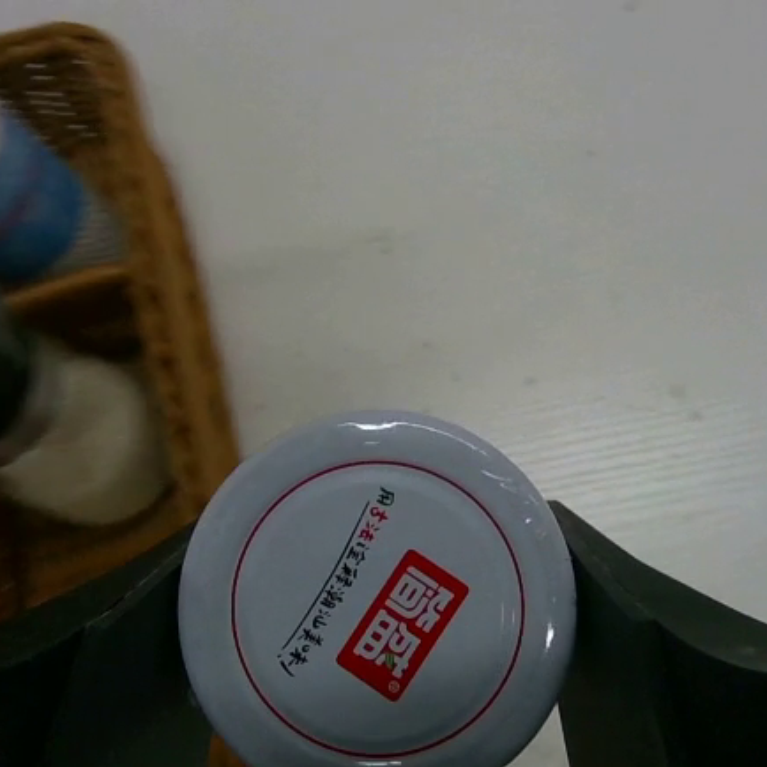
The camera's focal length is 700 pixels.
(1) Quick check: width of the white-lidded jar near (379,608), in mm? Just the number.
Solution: 57
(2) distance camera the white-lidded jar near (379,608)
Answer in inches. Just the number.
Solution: 3.9
